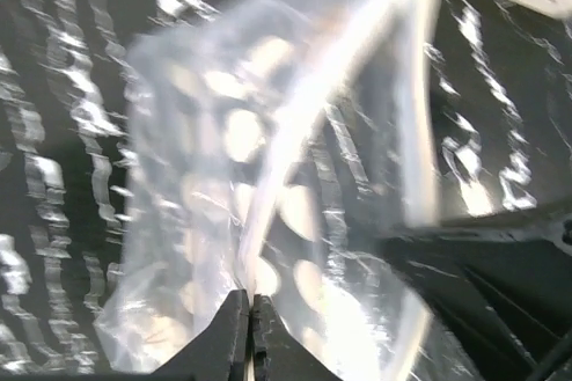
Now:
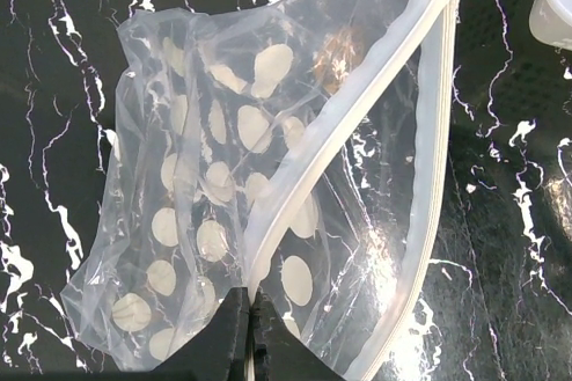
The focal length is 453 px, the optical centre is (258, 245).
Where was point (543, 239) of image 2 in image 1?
hidden
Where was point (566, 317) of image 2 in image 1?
hidden
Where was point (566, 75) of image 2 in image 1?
[447, 89]
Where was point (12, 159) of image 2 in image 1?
out of view
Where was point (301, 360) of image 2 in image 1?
on the gripper
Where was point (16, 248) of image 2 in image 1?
out of view
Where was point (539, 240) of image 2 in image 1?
hidden
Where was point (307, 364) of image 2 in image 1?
on the gripper
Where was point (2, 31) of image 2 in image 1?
out of view
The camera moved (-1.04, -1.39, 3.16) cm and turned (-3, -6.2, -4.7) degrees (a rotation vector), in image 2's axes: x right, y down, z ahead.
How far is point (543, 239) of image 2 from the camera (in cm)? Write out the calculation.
Match in image 1: hidden, so can't triangulate
Depth by eye ≈ 32.4 cm
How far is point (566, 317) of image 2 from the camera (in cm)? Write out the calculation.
Match in image 1: hidden, so can't triangulate
Depth by eye ≈ 32.6 cm
